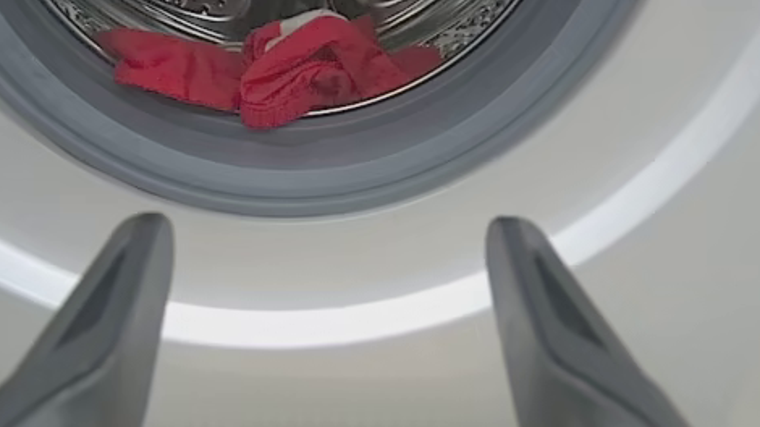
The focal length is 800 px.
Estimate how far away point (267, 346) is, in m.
0.407
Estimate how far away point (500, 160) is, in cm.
38.2
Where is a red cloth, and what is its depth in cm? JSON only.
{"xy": [312, 63], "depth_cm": 42.9}
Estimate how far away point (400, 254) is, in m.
0.406
